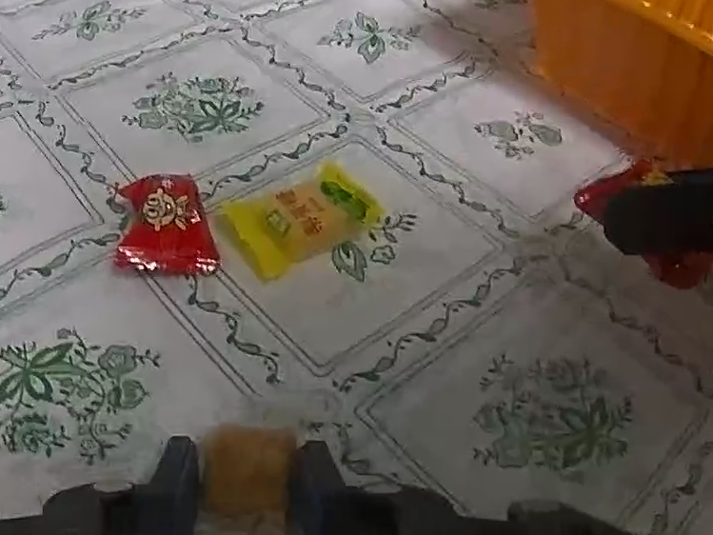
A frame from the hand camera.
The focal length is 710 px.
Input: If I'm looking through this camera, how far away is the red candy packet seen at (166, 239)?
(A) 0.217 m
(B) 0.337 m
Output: A
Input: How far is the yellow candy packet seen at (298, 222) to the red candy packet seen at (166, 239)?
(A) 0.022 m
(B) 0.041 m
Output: B
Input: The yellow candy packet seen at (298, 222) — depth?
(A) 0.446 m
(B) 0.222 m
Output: B
